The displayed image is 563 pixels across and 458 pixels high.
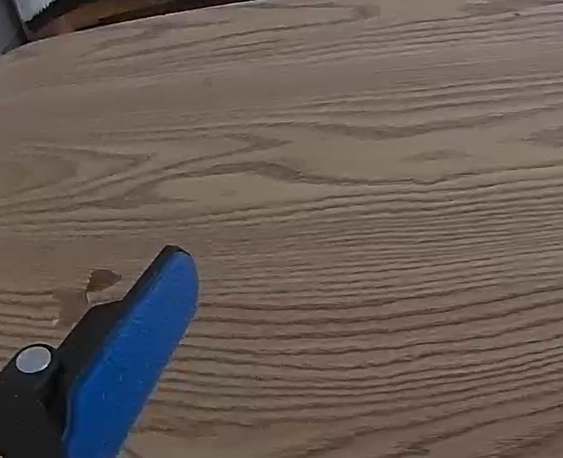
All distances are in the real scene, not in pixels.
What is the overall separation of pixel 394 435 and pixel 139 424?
0.332ft

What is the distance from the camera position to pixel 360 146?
0.277m

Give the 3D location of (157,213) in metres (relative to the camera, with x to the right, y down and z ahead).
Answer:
(-0.067, -0.006, 0.280)

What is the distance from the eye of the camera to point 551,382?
0.172m

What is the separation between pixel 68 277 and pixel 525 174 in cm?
24.1

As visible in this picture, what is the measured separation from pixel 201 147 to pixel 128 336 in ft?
0.734

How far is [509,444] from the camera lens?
16.3 centimetres

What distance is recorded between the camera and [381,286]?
0.722ft

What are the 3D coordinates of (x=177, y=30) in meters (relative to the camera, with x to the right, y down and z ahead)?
(-0.094, -0.162, 0.416)

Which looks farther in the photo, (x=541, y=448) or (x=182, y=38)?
(x=182, y=38)

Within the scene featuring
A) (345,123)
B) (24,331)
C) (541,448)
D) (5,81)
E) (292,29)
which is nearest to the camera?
(541,448)

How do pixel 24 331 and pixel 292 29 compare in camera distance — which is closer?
pixel 24 331

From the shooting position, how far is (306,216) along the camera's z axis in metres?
0.254

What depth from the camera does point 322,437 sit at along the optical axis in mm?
185

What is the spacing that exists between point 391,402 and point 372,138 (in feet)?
0.486

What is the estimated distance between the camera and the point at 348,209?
0.824ft

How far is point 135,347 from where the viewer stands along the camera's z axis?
0.097 meters

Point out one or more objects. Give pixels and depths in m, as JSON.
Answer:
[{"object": "bare wooden table", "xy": [402, 95], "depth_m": 0.296}]
